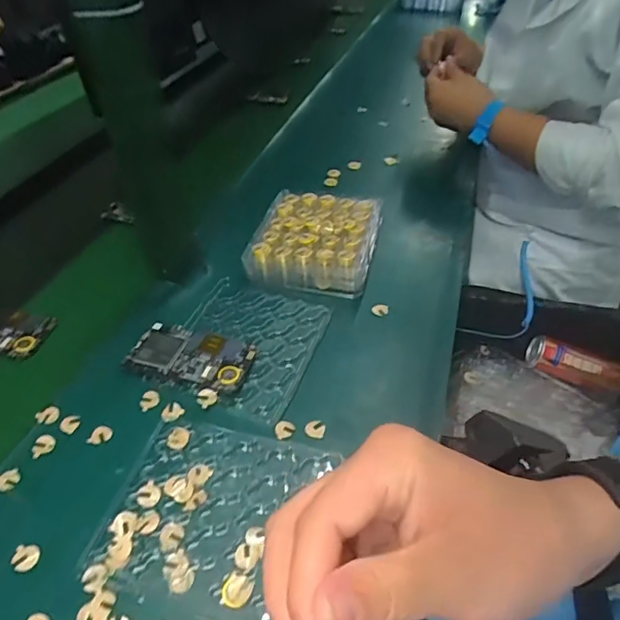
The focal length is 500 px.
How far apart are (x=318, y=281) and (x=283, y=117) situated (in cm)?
60.3

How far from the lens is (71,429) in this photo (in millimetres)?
460

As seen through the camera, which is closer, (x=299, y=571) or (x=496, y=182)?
(x=299, y=571)

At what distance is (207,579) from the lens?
363mm

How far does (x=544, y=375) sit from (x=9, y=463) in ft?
2.36

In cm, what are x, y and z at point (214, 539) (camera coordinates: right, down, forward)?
(-7.3, 17.6, 38.2)

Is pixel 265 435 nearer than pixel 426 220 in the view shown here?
Yes

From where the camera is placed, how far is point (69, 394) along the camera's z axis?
1.597 feet

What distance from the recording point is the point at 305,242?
0.59 metres

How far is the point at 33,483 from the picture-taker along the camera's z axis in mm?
420

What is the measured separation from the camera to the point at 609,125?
0.66m

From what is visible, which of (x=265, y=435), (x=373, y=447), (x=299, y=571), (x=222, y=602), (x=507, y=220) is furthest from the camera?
(x=507, y=220)

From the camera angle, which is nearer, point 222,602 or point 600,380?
point 222,602

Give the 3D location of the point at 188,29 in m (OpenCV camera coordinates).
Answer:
(-0.243, -0.563, 1.004)

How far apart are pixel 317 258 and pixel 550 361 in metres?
0.45

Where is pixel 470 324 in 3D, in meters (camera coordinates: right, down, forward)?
(0.248, 0.023, 0.774)

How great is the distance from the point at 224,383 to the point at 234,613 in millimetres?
195

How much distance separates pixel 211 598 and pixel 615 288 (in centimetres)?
84.2

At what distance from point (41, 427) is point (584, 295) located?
0.85m

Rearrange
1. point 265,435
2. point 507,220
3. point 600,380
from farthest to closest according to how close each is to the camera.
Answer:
point 507,220, point 600,380, point 265,435

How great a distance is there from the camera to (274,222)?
24.91 inches

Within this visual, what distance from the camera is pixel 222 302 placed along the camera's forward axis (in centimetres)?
57.7

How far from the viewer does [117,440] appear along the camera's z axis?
45.1 cm
